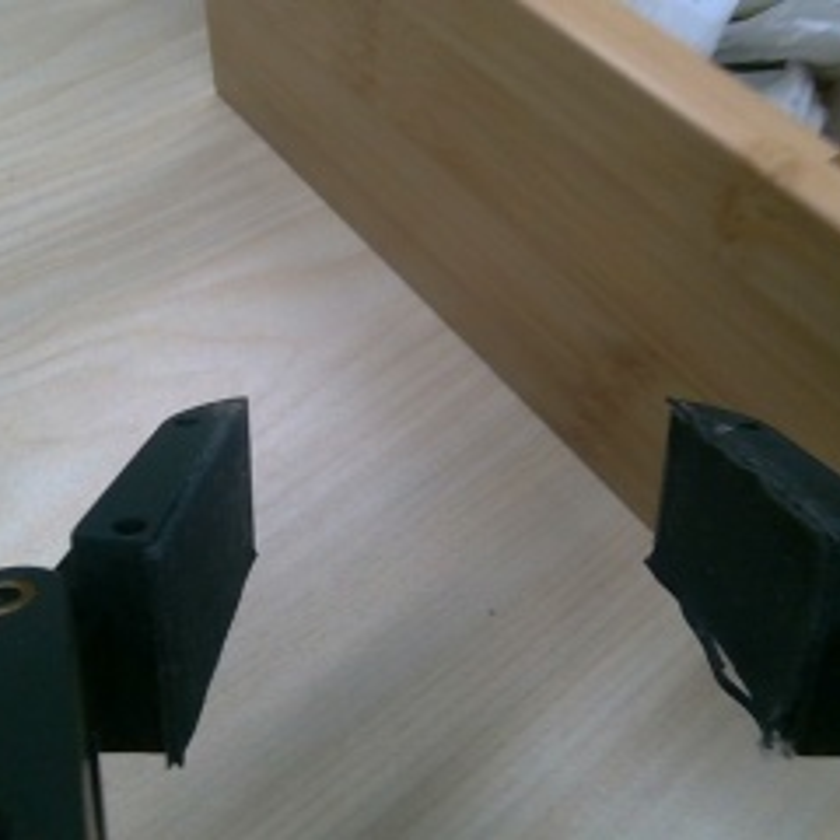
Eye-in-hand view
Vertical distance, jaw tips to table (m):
0.035
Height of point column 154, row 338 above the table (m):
0.000
